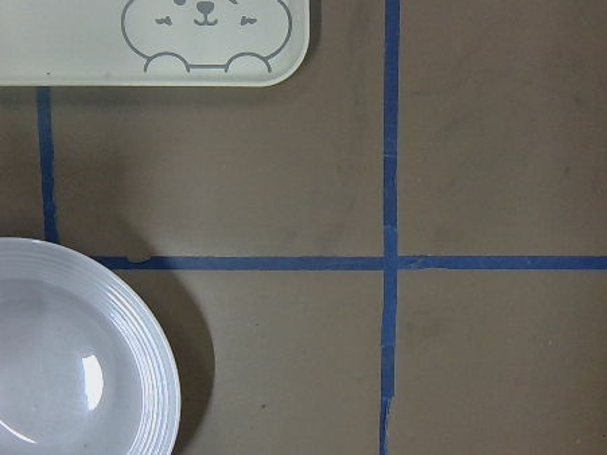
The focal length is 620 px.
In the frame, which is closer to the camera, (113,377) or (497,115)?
(497,115)

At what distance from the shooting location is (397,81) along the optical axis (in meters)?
0.432

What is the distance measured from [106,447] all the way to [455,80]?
1.204 feet

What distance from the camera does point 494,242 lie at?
0.442 meters

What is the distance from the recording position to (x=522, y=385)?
45.3 centimetres

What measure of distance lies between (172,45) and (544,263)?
304 mm

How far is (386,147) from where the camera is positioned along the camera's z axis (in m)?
0.438

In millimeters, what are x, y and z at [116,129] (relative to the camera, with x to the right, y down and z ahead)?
(-131, -68, 449)

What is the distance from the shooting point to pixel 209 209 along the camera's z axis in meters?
0.452

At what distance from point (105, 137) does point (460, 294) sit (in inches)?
10.93

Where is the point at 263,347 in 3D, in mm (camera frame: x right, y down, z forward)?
(-30, 90, 462)

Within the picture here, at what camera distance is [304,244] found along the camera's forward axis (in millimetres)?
451

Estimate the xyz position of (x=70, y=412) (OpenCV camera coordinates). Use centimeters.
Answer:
(-17.5, 13.9, 47.4)

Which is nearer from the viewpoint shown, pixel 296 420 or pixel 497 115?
pixel 497 115

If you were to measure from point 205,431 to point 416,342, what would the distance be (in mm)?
174

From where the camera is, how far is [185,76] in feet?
1.438

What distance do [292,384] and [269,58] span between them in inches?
9.29

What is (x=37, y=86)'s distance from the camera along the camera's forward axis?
1.471ft

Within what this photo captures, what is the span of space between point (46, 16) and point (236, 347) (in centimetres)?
26.6

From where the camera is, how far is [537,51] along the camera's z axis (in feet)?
1.389
